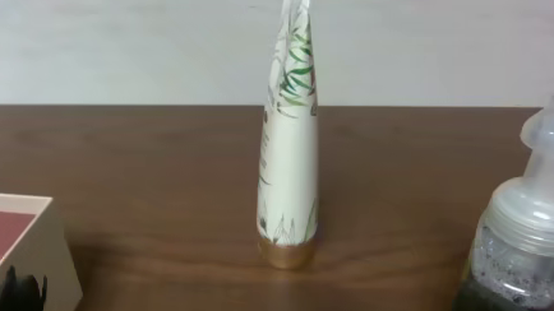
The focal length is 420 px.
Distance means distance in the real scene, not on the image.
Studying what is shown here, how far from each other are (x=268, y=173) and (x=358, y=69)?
335 millimetres

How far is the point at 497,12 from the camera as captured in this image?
54.4 centimetres

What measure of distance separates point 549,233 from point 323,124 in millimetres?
378

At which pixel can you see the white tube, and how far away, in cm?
(289, 138), 27.7 cm

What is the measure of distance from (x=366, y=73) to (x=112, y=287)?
431 millimetres

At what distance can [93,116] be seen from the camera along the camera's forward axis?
22.45 inches

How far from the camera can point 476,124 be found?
1.856 feet

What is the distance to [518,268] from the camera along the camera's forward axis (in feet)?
0.664

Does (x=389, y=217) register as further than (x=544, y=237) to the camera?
Yes

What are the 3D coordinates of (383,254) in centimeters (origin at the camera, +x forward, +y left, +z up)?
(35.0, -8.7, -8.2)

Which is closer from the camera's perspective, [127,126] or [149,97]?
[127,126]

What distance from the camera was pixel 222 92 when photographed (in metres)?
0.600

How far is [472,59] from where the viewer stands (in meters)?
0.574

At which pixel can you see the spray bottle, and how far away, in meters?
(535, 232), 0.198 meters

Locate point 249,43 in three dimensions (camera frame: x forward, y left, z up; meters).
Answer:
(0.564, 0.038, 0.152)

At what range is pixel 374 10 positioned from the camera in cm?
54.3

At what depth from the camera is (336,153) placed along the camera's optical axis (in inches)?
19.40

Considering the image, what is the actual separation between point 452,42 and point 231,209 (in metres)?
0.378

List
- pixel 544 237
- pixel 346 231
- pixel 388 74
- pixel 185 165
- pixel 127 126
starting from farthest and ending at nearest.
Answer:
pixel 388 74 > pixel 127 126 > pixel 185 165 > pixel 346 231 > pixel 544 237
